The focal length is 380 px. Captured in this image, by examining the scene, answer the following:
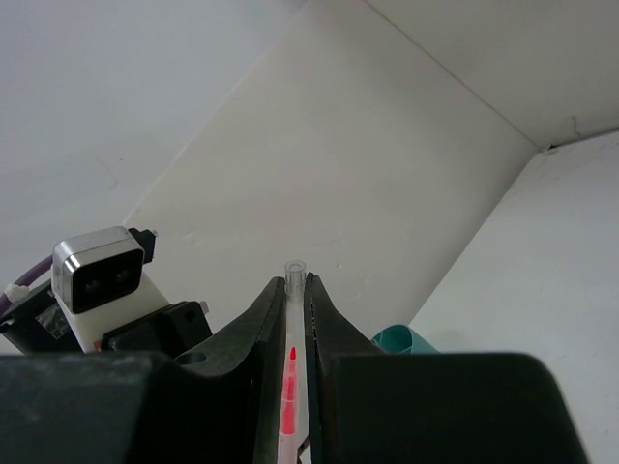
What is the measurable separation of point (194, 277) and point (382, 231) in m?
0.38

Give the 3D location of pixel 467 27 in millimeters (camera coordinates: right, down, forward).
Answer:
(269, -357, 651)

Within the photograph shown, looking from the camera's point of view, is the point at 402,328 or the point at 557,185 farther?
the point at 557,185

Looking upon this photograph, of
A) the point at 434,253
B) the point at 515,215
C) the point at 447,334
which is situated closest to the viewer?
the point at 447,334

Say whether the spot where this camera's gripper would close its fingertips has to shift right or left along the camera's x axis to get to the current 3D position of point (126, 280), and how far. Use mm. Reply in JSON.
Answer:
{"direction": "left", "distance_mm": 108}

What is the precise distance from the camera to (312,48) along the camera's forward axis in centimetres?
75.1

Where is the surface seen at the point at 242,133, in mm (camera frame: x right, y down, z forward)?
(-133, -194, 737)

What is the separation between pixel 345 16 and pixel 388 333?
0.62 metres

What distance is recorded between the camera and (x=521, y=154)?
0.79m

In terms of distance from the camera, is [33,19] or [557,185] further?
[33,19]

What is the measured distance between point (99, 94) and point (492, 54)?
721 millimetres

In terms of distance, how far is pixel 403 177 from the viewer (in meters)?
0.77

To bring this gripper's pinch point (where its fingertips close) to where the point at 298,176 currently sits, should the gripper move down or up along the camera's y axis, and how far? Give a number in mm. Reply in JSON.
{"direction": "up", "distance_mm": 133}

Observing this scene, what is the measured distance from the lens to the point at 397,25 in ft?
2.51

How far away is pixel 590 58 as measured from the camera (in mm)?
551

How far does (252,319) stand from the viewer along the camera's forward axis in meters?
0.10

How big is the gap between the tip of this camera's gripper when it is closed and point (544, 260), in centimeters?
50.8

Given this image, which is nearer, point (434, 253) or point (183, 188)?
point (183, 188)

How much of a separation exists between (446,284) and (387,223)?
6.37 inches

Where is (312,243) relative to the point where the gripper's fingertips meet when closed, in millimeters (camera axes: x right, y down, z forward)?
(8, -2, 602)

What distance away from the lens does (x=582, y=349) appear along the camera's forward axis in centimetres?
39.2

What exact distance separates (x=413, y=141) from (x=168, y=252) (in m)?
0.53

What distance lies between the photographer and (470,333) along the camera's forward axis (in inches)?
22.07

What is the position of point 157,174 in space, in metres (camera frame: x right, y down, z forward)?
(-0.293, -0.114, 0.724)

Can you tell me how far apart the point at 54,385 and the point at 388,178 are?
0.77m

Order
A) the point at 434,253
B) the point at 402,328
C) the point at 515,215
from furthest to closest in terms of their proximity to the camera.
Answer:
the point at 434,253 > the point at 515,215 > the point at 402,328

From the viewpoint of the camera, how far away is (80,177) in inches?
27.88
